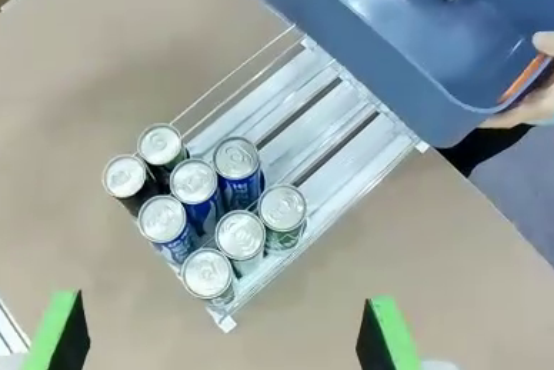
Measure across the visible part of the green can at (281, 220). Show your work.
Physical size ≈ 4.6 cm
Opposite edges: (262, 220), (306, 220)
Apparent size = 306 - 262 = 44 px
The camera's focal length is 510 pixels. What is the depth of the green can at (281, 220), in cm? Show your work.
Depth = focal length × physical size / apparent size = 510 × 4.6 / 44 = 53.3 cm
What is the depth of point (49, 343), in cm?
11.1
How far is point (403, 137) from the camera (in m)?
0.688
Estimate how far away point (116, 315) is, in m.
0.648
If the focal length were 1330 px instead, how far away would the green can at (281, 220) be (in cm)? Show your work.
Depth = focal length × physical size / apparent size = 1330 × 4.6 / 44 = 139.0 cm
